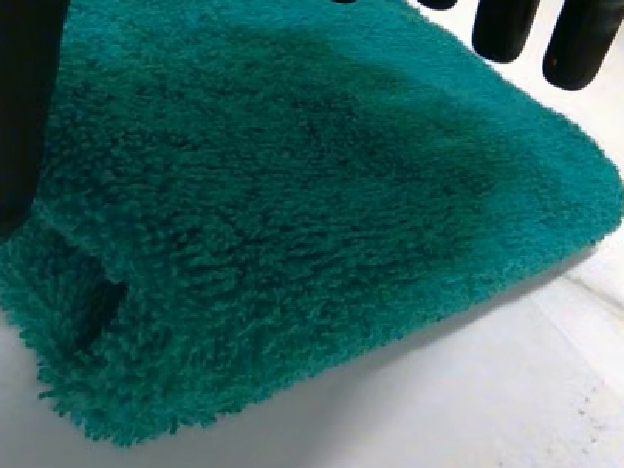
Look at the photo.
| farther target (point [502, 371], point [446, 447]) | Point [502, 371] |
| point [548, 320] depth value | 194 millimetres |
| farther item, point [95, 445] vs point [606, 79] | Point [606, 79] |
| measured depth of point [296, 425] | 132 millimetres |
